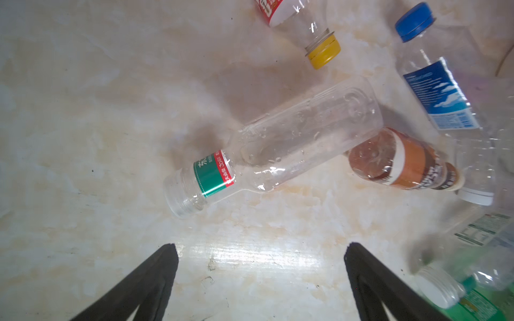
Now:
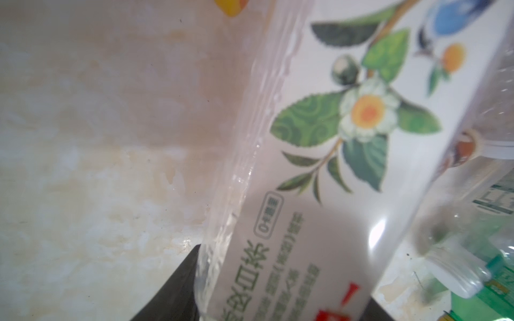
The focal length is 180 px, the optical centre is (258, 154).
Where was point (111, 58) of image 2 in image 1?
[228, 75]
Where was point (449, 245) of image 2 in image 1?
[435, 266]
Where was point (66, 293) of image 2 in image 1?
[144, 239]
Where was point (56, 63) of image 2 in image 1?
[193, 71]
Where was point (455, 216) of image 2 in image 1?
[441, 247]
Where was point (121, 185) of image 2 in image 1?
hidden
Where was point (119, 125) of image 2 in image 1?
[220, 120]
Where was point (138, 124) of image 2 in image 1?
[233, 122]
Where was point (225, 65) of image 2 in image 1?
[298, 96]
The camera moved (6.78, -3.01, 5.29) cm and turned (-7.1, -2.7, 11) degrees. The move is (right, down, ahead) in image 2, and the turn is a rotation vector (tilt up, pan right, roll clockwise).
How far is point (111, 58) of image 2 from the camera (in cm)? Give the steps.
In image 1: (228, 75)
Lens distortion: small, but non-square pixels can throw off triangulation
Depth ≈ 13.1 cm
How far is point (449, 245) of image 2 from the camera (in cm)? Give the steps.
In image 1: (435, 266)
Lens distortion: small, but non-square pixels can throw off triangulation
Depth ≈ 19.8 cm
